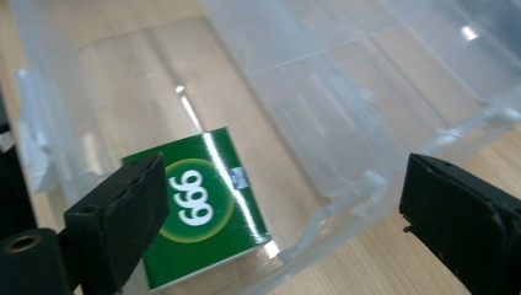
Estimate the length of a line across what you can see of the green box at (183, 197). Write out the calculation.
Physical size ≈ 9.3 cm
Edges: (163, 145), (211, 266)
Size in pixels = sqrt((211 - 163)^2 + (266 - 145)^2) = 130 px
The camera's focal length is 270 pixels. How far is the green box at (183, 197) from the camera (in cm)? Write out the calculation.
Distance from the camera = focal length * physical size / size in pixels = 270 * 9.3 / 130 = 19.3 cm
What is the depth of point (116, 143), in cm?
26.3
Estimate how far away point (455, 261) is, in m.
0.073
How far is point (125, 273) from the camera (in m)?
0.068
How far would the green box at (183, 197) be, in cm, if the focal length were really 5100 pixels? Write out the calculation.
Distance from the camera = focal length * physical size / size in pixels = 5100 * 9.3 / 130 = 364.8 cm
